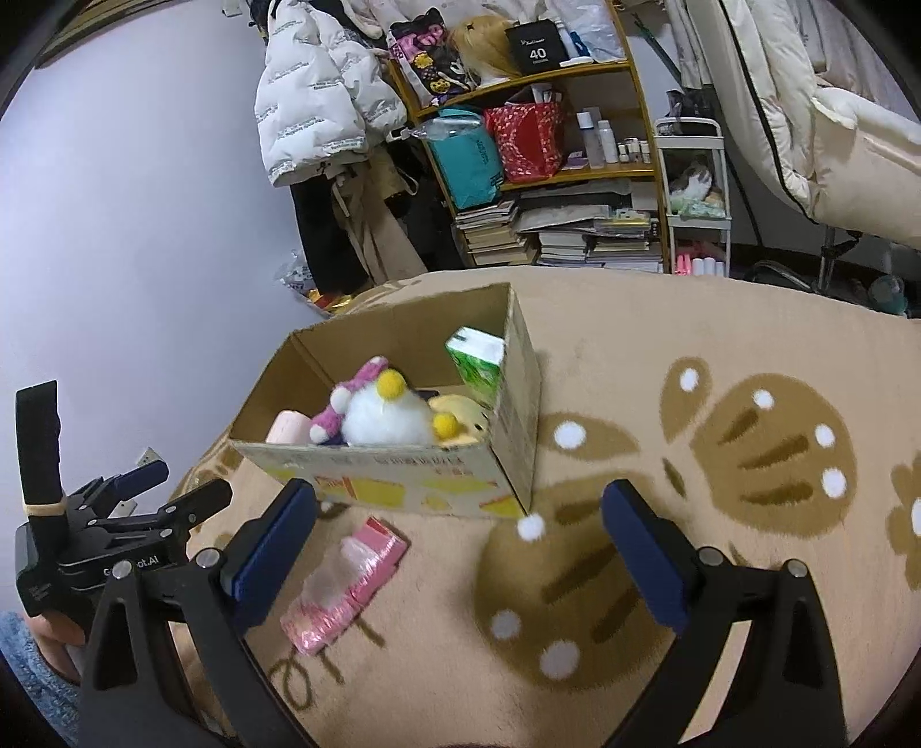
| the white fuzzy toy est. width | 5.0 centimeters |
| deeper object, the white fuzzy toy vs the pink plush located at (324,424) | the pink plush |
